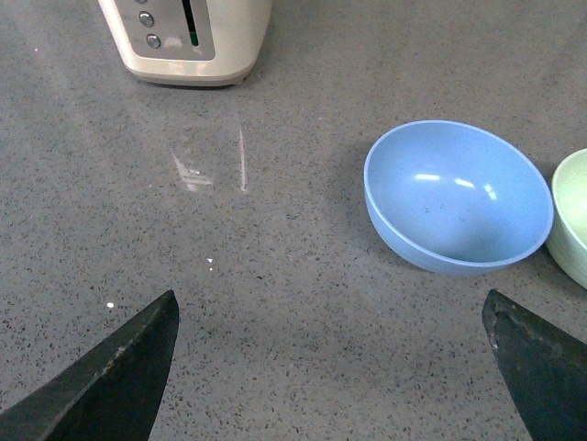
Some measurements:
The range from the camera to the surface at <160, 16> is 13 inches.
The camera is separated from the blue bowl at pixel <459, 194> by 12 inches.
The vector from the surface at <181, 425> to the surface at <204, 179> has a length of 8 inches.
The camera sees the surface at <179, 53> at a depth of 14 inches.
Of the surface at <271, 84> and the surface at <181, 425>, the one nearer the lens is the surface at <181, 425>.
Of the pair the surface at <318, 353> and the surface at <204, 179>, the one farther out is the surface at <204, 179>.
